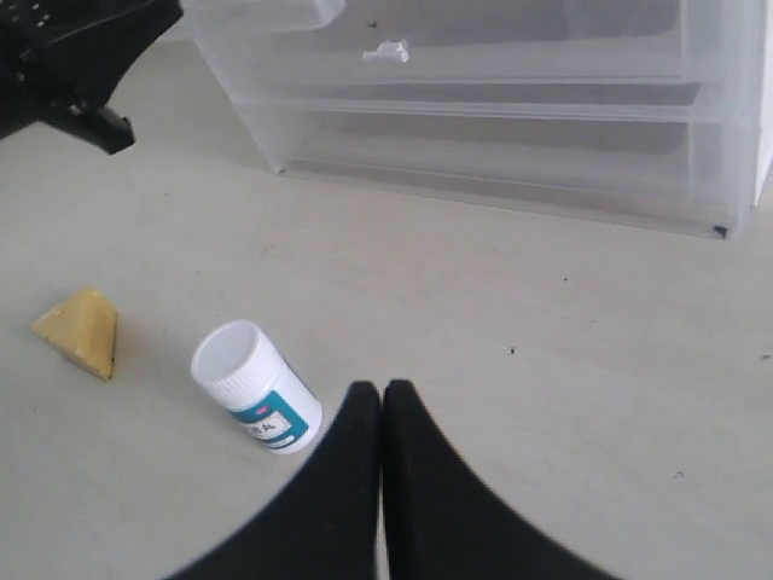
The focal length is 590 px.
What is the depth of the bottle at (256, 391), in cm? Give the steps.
Real size ~ 3.4 cm
Endpoints: (232, 416), (286, 361)
Size in the image = sqrt((286 - 232)**2 + (416 - 361)**2) = 77 px
Depth = focal length * real size / size in the image = 590 * 3.4 / 77 = 26.1 cm
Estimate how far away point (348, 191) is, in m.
0.462
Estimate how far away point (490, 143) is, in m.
0.386
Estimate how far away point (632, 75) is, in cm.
27.9
